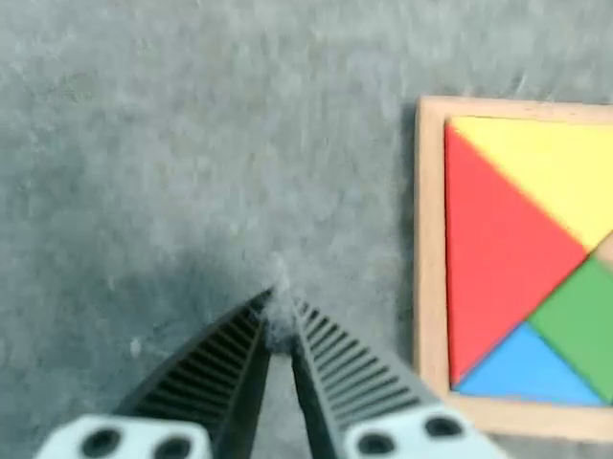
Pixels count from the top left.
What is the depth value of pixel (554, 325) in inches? approximately 5.9 inches
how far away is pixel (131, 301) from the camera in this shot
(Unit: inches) approximately 6.7 inches
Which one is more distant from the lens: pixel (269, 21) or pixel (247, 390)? pixel (269, 21)
